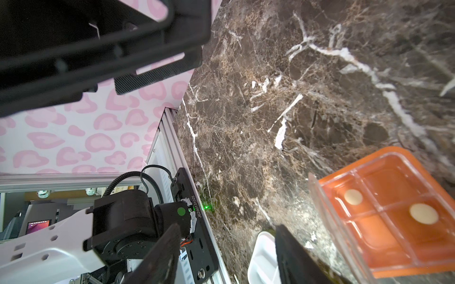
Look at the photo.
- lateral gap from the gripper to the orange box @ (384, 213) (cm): 11.1 to the right
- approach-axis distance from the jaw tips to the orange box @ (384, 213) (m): 0.017
